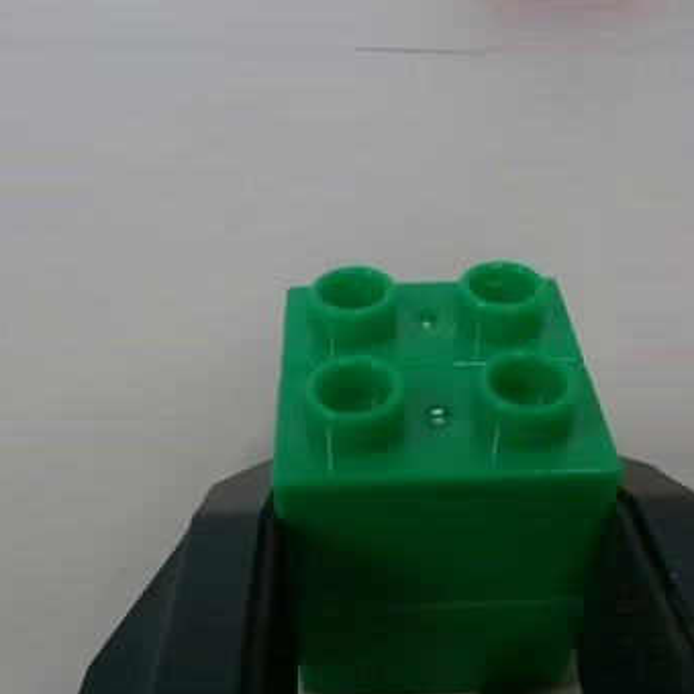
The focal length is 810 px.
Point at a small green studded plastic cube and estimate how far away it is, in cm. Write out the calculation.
Pixel: (448, 462)
Opposite edges: (274, 475), (617, 475)
Size in the image = 617 - 274 = 343 px
Real size: about 3.2 cm
Distance = focal length * real size / size in the image = 810 * 3.2 / 343 = 7.6 cm
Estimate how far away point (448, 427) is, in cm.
8.0
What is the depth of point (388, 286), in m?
0.091
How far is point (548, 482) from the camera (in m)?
0.075
